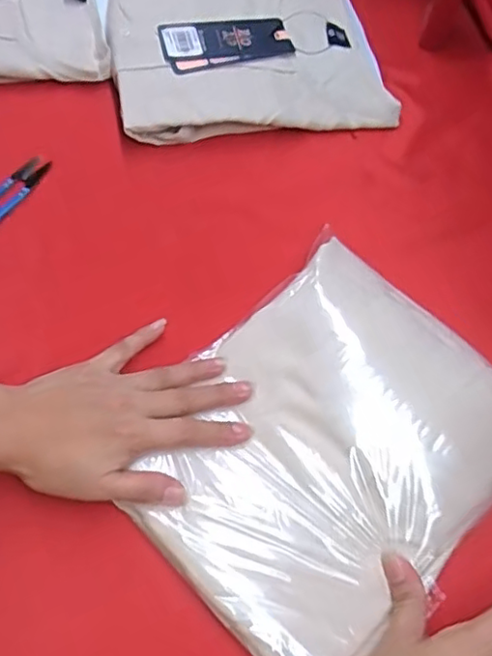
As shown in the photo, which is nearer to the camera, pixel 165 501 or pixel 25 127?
pixel 165 501

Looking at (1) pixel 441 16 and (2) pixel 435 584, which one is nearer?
(2) pixel 435 584

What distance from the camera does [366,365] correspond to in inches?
16.75

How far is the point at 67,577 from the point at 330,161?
0.391 meters

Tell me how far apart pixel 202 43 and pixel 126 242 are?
20.3 cm

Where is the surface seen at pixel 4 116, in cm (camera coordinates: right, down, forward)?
(-21.3, -18.7, 52.6)

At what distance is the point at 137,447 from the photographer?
1.322ft

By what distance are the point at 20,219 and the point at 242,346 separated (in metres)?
0.212

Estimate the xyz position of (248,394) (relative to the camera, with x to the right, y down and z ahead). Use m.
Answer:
(0.002, 0.046, 0.433)

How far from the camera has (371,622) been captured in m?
0.389

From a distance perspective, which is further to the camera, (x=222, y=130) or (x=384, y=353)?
(x=222, y=130)

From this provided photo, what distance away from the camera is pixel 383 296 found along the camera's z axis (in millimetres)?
458

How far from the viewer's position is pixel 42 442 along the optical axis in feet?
1.209

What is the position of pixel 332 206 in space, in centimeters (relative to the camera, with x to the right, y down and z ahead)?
(7.4, -10.4, 52.7)

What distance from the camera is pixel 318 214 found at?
0.521m

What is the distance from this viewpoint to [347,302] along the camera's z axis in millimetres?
448

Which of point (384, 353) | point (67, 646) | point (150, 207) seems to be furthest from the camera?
point (150, 207)

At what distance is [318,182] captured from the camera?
0.534m

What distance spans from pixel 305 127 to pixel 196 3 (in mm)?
158

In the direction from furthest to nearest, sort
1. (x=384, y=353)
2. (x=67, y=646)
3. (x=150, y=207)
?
(x=150, y=207)
(x=384, y=353)
(x=67, y=646)

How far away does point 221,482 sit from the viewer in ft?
1.353

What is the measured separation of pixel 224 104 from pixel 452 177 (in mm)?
217

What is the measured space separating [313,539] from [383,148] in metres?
0.355
